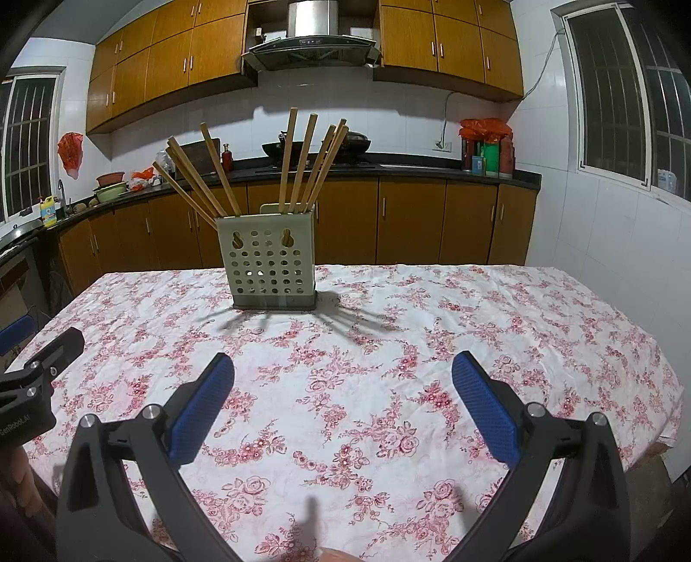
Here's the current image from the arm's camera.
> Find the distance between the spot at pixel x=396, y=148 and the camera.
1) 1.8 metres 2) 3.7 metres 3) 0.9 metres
1
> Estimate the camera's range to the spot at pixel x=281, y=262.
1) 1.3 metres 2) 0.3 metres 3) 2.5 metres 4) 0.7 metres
2
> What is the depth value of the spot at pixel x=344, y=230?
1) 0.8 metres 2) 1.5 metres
2
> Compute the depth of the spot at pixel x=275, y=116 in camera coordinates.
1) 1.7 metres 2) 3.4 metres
1
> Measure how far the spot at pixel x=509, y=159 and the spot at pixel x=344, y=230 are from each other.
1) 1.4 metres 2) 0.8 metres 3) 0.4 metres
1
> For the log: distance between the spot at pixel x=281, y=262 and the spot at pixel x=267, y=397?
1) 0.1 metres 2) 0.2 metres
2
